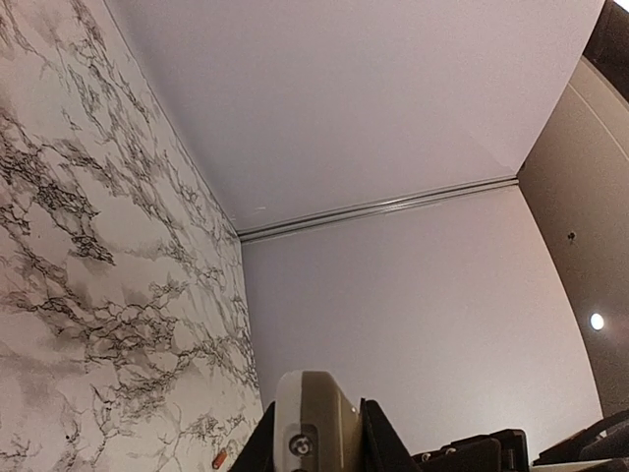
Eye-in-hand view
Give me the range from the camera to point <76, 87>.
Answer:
about 0.258 m
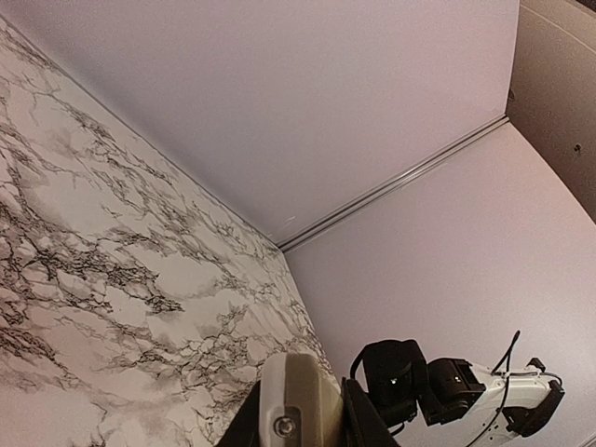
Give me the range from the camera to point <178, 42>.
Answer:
about 0.428 m
